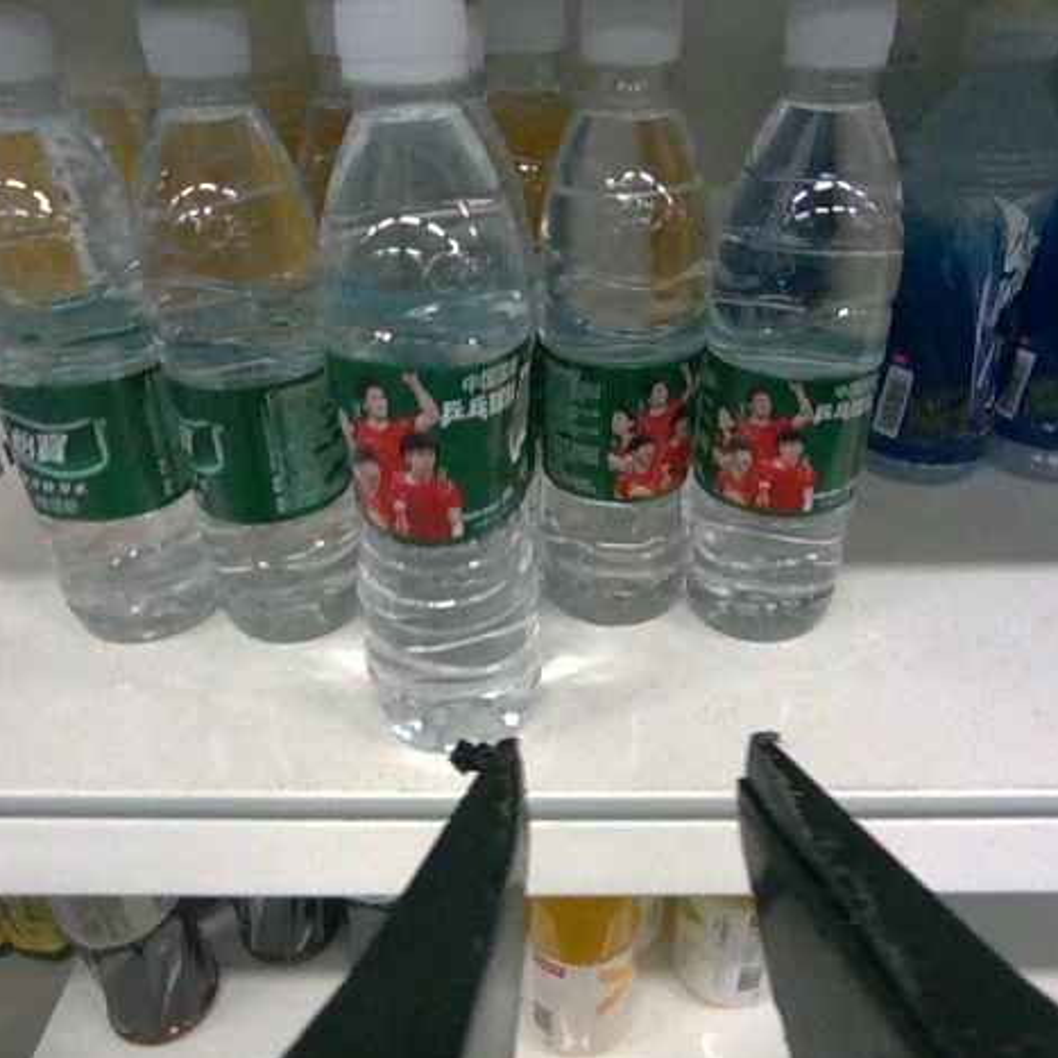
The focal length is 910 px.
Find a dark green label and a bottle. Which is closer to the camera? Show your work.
Dark green label: pixel (98, 451), depth ≈ 32.4 cm
Bottle: pixel (807, 270), depth ≈ 29.3 cm
Comparison: 29.3 < 32.4
Closer to the camera: bottle
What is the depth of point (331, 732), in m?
0.333
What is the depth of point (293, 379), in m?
0.313
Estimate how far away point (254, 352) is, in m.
0.305
